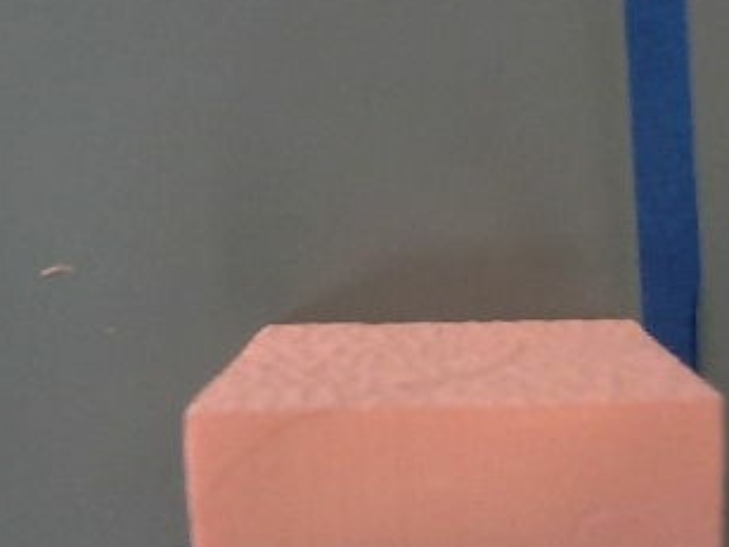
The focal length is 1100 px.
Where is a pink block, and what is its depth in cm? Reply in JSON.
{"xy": [457, 522], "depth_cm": 11.3}
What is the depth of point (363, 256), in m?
0.176
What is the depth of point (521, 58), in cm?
17.4
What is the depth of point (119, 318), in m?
0.177
